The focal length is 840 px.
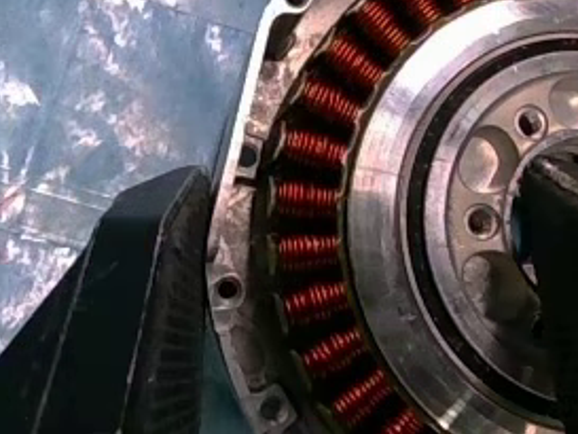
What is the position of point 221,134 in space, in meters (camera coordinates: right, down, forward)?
(-0.010, -0.012, 0.123)

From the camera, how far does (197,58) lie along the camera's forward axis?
0.125m

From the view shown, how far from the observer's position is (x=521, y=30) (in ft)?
0.337

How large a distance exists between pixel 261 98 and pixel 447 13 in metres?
0.026

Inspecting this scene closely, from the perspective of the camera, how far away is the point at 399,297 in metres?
0.100

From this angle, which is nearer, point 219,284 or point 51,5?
point 219,284

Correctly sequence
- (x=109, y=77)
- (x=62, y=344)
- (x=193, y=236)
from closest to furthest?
(x=62, y=344)
(x=193, y=236)
(x=109, y=77)

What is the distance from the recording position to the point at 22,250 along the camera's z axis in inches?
4.53

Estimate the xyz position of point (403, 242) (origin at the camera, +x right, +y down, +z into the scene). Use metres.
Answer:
(0.014, 0.003, 0.101)

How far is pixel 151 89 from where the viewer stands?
4.82 inches

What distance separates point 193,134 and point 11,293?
0.111 ft

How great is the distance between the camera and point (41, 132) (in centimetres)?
11.8

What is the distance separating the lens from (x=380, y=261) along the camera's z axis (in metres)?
0.100

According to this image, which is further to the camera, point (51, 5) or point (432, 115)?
point (51, 5)

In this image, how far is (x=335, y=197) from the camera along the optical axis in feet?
0.330

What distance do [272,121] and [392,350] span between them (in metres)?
0.031

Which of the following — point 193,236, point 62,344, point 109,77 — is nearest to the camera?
point 62,344

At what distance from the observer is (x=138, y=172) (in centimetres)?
12.0

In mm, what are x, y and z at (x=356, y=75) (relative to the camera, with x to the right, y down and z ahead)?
(8, -17, 102)

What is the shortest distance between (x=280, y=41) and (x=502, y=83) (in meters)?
0.028

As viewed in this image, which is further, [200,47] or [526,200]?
[200,47]

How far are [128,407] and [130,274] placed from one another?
1.7 centimetres
